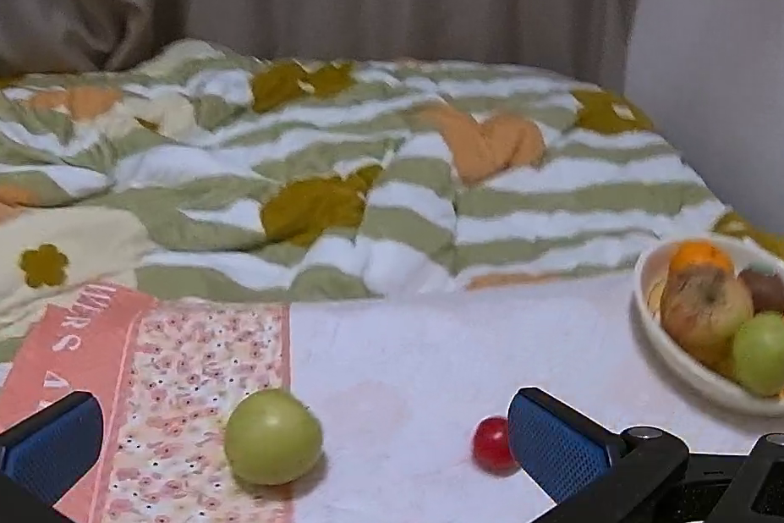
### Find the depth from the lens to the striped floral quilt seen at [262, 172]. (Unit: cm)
99.1cm.

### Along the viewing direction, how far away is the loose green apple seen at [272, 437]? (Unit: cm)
32.7cm.

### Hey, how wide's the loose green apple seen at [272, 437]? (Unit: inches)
2.2in.

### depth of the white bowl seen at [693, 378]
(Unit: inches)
14.3in.

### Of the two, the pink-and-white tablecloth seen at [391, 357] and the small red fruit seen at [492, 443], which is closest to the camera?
The small red fruit.

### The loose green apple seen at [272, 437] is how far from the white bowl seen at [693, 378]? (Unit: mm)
282mm.

